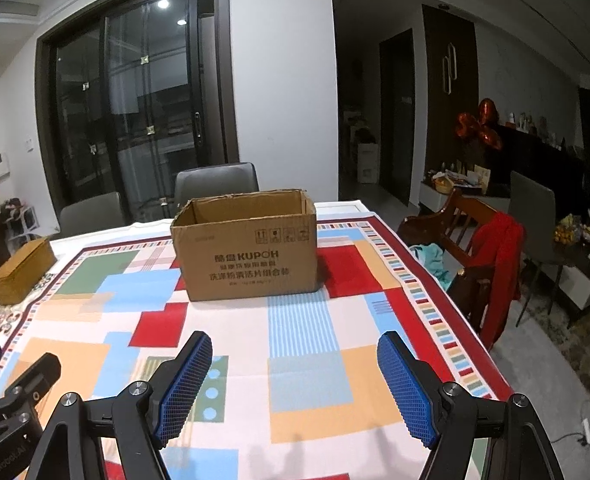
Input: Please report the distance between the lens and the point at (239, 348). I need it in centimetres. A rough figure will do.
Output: 36 centimetres
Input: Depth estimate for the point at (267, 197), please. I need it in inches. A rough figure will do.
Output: 21 inches
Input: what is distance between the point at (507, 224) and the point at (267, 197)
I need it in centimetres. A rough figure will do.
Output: 65 centimetres
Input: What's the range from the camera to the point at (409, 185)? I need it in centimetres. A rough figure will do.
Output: 284 centimetres
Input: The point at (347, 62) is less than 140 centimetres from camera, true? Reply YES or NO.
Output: NO
